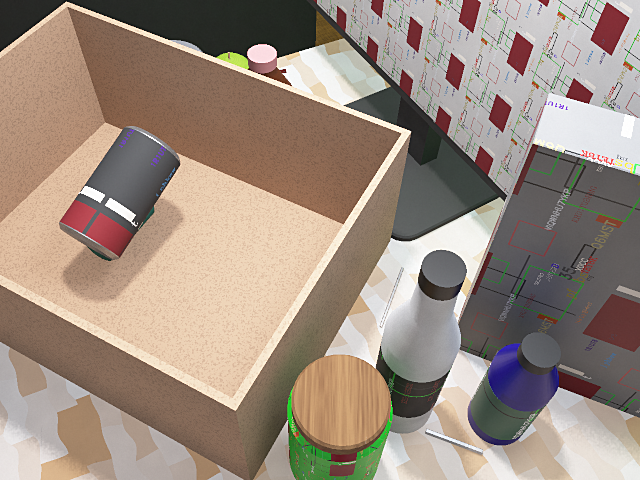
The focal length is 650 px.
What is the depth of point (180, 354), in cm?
63.6
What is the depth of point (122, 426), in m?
0.60
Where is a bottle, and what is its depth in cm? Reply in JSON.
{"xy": [515, 389], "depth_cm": 51.4}
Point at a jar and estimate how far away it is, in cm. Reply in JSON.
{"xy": [338, 420], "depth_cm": 46.7}
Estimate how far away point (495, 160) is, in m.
0.63
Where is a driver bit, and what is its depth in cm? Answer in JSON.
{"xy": [454, 441], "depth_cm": 59.1}
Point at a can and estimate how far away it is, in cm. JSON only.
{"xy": [121, 192], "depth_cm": 61.6}
